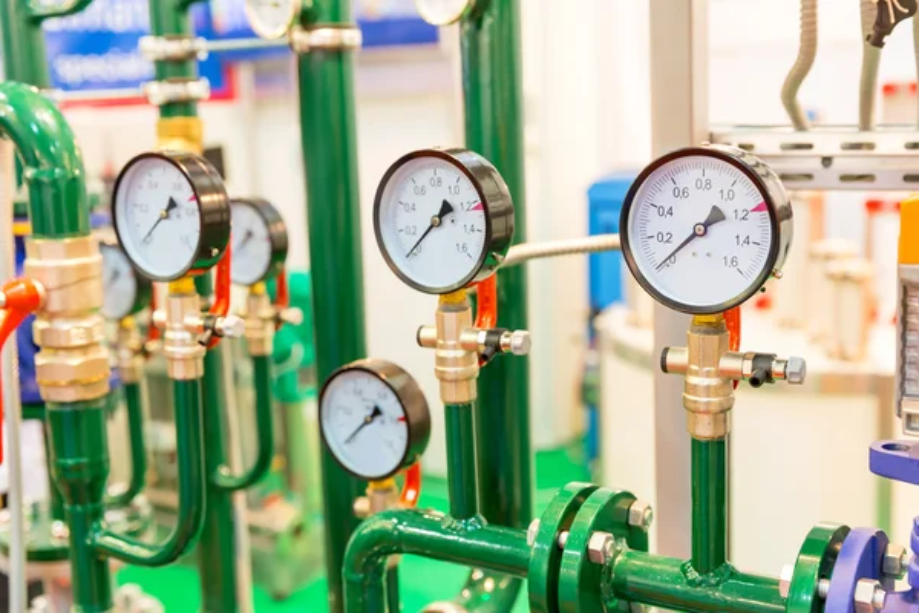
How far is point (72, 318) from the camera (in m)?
1.258
